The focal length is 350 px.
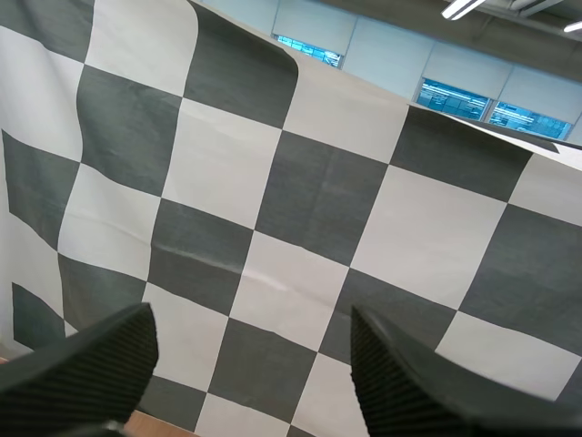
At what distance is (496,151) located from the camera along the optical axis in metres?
0.435

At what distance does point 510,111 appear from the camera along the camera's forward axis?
3817mm

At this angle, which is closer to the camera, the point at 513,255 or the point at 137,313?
the point at 137,313

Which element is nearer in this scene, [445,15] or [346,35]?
[445,15]

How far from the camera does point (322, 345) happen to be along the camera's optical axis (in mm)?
557

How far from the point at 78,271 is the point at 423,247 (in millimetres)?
568

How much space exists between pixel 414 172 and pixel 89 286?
565 mm

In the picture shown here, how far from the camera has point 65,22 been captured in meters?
0.504

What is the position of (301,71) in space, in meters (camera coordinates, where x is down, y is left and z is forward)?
(-0.202, -0.011, 0.471)

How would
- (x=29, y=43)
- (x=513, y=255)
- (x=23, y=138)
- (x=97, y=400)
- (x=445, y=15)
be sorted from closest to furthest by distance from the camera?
(x=97, y=400), (x=513, y=255), (x=29, y=43), (x=23, y=138), (x=445, y=15)

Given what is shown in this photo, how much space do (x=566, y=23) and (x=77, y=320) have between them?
4721mm

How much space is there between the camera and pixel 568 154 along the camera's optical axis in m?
0.429

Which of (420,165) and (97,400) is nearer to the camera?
(97,400)

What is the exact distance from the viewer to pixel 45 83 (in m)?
0.530

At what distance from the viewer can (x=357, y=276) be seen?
51.3cm

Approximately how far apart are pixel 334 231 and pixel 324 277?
7.3cm

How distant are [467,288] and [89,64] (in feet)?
2.049

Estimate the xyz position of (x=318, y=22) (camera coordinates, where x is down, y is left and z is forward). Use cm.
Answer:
(-226.8, -28.9, 397.6)

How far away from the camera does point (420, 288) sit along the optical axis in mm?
489

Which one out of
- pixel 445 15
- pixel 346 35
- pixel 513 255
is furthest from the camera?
pixel 346 35

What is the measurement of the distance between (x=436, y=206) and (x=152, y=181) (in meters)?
0.419

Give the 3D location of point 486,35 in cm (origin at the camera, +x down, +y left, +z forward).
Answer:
(-196.7, -202.8, 366.9)

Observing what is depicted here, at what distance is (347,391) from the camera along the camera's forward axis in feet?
1.840
